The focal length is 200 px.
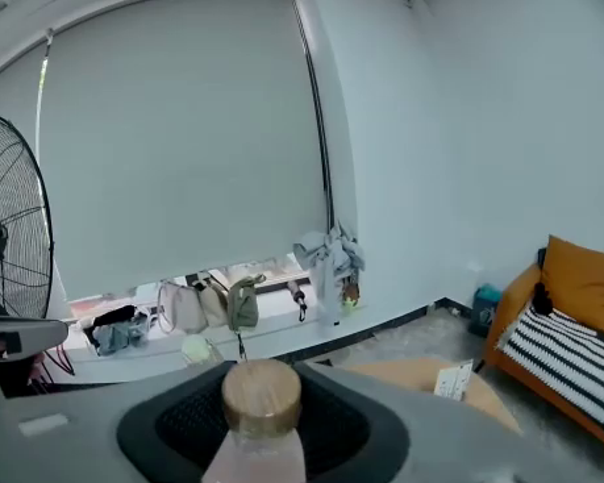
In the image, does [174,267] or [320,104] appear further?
[320,104]

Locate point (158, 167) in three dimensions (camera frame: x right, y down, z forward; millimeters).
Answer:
(-725, -410, 858)

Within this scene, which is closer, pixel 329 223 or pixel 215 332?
pixel 215 332

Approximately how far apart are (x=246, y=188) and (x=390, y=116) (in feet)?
2.997

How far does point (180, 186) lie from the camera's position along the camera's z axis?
92.1cm

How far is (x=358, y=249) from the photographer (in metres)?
0.974

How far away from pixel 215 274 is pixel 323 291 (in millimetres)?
631

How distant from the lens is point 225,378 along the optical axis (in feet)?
0.264

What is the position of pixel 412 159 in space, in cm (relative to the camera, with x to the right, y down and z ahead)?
(67.2, -49.8, 114.2)

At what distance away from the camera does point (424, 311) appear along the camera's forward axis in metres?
1.443

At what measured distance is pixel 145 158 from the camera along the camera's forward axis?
2.696 ft

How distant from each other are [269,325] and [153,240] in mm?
782

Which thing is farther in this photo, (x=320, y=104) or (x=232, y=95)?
(x=320, y=104)

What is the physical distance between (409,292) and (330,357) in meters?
0.699

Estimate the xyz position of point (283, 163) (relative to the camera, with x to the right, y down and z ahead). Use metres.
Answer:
(-0.097, -0.447, 1.123)

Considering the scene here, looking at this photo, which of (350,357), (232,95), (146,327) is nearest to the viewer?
(146,327)

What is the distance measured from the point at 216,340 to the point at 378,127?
4.660ft

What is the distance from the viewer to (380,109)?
1.022m

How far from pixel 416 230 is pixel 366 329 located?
70.9cm

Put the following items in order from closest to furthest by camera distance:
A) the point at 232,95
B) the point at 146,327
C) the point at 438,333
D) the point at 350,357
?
the point at 146,327 < the point at 232,95 < the point at 350,357 < the point at 438,333

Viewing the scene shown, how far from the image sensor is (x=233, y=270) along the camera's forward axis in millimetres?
1147

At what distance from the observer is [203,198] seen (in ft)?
3.205

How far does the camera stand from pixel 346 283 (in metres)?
1.060
